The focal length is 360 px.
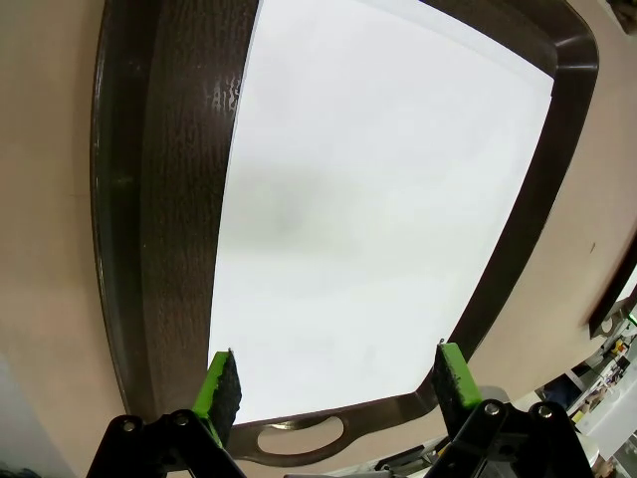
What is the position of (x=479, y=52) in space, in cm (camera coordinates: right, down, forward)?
(9.3, -10.9, 17.1)

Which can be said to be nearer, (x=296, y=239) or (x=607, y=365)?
(x=296, y=239)

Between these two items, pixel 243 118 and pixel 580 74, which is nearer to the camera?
pixel 243 118

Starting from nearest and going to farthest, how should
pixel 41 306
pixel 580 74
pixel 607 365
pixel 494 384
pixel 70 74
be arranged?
pixel 70 74 → pixel 41 306 → pixel 580 74 → pixel 494 384 → pixel 607 365

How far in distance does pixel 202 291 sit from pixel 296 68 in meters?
0.12

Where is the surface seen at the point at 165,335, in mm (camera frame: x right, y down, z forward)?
(-88, 54, 192)

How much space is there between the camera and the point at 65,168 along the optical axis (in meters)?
0.13

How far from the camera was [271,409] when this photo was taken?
10.41 inches

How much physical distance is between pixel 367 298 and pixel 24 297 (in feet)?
0.71

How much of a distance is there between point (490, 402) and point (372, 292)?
0.14 meters

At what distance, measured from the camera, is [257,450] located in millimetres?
274

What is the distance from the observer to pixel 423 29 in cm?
15.4

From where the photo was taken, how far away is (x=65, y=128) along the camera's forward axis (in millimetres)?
124

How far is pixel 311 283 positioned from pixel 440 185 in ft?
0.33

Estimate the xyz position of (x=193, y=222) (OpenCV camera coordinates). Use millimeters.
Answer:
(-59, -10, 166)

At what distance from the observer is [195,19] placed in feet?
0.39

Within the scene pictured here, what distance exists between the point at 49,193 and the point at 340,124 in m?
0.14

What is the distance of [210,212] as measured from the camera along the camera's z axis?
0.546 feet

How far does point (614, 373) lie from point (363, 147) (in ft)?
8.51

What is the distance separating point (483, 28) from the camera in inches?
6.44

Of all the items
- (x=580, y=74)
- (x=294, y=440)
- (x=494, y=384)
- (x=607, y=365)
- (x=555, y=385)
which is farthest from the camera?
(x=555, y=385)

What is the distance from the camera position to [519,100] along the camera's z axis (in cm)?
20.0

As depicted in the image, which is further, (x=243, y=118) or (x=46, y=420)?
(x=46, y=420)
